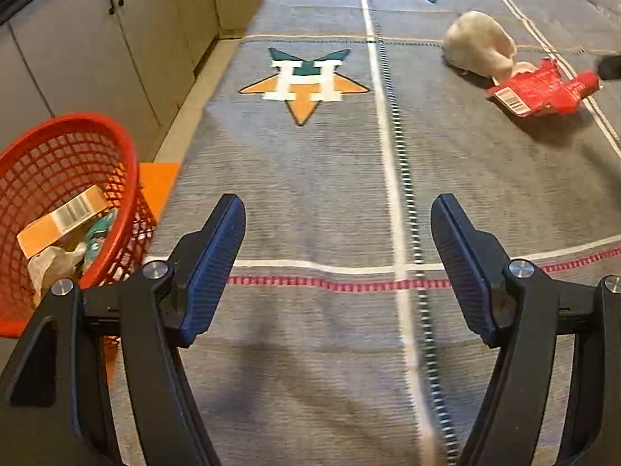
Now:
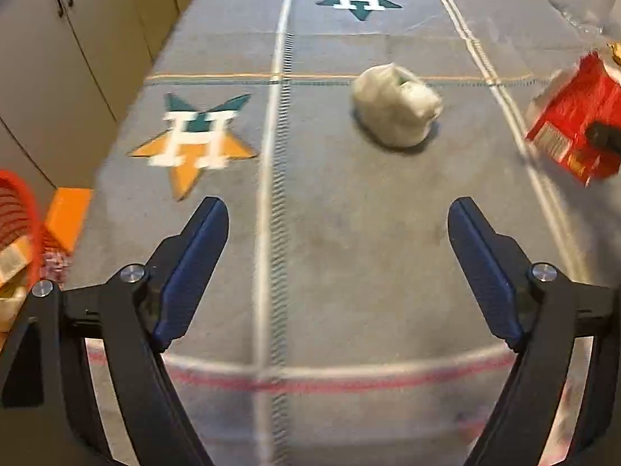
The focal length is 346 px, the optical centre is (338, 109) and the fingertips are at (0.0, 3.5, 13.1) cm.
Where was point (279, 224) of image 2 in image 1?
[401, 141]
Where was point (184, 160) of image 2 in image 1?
[298, 95]
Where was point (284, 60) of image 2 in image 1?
[374, 27]
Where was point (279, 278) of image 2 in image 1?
[409, 184]
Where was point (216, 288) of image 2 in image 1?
[347, 196]
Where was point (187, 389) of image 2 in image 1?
[324, 295]
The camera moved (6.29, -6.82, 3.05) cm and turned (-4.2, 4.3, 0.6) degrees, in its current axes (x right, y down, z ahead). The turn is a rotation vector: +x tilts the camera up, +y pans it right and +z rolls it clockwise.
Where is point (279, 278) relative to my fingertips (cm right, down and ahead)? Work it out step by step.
Match in image 1: (409, 184)
Lens distortion: too large to triangulate
Estimated depth ~ 18.2 cm
Right of the camera ~ -3.5 cm
Down from the camera ~ 9.8 cm
From the fingertips = (right, down, depth) - fingertips = (-3.5, 9.8, 18.2) - (0.0, 3.5, 13.1) = (-3.5, 6.3, 5.1) cm
Between the fingers? no
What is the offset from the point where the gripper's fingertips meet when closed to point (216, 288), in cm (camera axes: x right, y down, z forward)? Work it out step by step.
Match in image 1: (347, 196)
Lens distortion: too large to triangulate
Estimated depth ~ 17.3 cm
Right of the camera ~ -7.2 cm
Down from the camera ~ 10.4 cm
From the fingertips = (right, down, depth) - fingertips = (-7.2, 10.4, 17.3) - (0.0, 3.5, 13.1) = (-7.2, 6.9, 4.2) cm
Between the fingers? no
